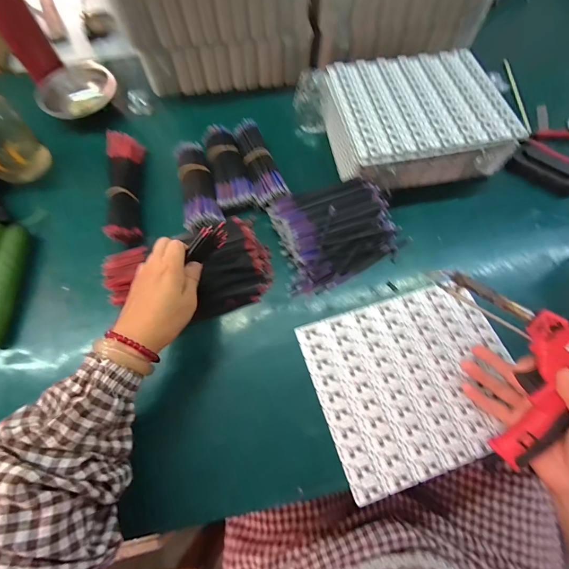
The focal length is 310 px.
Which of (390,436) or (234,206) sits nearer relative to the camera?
(390,436)

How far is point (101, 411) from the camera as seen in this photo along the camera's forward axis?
0.27 metres

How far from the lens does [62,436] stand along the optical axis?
24.3 centimetres

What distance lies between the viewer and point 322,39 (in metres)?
0.55

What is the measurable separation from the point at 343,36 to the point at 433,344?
0.53 meters

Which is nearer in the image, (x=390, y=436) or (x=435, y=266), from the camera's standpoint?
(x=390, y=436)

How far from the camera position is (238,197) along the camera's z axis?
1.542ft

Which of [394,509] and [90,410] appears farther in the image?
[394,509]

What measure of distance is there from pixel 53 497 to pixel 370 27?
2.409 feet

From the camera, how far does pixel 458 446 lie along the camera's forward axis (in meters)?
0.35

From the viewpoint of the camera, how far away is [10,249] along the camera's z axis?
434 millimetres

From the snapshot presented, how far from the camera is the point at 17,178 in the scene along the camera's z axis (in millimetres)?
507

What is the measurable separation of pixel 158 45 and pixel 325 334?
0.54 metres

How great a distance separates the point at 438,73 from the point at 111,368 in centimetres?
59.9

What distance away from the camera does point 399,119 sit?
0.45 meters

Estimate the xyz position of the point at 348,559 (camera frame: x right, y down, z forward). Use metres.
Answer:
(0.075, 0.325, 0.376)

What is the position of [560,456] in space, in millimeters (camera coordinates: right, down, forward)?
(264, 164, 302)

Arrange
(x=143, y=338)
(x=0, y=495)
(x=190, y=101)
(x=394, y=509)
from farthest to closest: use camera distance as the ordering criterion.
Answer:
(x=190, y=101), (x=394, y=509), (x=143, y=338), (x=0, y=495)

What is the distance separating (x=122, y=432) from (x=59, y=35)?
79.4 centimetres

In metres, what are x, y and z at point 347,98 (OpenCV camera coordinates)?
(0.094, -0.279, 0.468)

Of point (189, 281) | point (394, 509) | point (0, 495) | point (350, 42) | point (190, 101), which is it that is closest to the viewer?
point (0, 495)

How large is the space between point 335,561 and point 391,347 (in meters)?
0.26

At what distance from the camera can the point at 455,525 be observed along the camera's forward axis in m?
0.42
